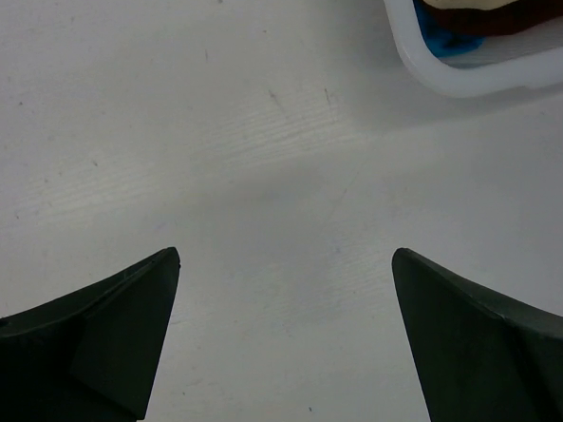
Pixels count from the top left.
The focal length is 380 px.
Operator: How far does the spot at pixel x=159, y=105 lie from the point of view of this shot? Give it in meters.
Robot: Roughly 0.296 meters.
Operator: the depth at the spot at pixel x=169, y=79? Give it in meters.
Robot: It's 0.293 meters away.
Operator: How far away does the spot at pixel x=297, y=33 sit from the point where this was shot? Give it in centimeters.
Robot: Roughly 28.6 centimeters from the viewpoint.
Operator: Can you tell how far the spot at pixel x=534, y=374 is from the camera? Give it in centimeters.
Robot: 6.4 centimeters.
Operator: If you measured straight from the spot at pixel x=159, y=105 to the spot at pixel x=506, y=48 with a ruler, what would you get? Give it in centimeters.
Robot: That's roughly 27.6 centimeters.
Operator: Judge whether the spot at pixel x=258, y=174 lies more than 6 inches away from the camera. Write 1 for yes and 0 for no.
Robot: 1
